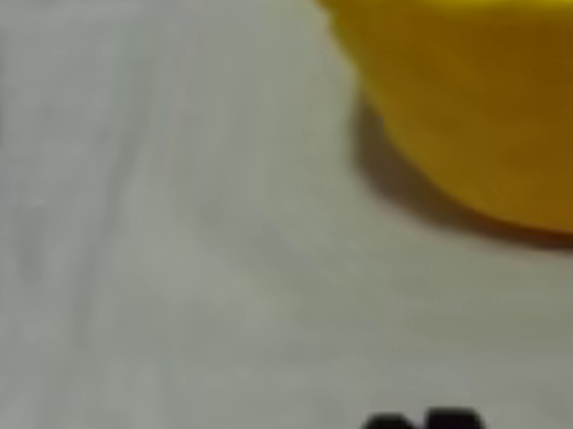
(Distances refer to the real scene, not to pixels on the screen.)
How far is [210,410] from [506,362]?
0.09 metres

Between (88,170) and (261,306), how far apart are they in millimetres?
94

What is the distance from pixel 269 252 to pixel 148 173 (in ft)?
0.20

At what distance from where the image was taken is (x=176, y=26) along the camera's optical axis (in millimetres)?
436

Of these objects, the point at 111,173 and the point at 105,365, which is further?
the point at 111,173

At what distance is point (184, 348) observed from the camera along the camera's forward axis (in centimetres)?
33.2

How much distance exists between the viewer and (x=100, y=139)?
1.314ft

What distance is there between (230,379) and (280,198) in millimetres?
70

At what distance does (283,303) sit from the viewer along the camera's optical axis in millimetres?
335

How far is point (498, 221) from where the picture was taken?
1.112ft

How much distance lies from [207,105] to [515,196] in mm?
133

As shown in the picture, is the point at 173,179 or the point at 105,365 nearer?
the point at 105,365

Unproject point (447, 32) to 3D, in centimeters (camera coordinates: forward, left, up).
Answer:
(26.2, -3.9, 4.4)

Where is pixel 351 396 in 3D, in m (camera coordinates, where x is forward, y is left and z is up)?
(0.309, -0.018, -0.052)

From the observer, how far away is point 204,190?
37.4cm

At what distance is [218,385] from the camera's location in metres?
0.32

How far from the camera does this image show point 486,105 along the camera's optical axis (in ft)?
0.92

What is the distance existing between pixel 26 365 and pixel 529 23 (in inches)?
7.44

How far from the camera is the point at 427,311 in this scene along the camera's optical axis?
0.32 m

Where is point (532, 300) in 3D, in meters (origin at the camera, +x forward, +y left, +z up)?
(0.317, -0.072, -0.026)
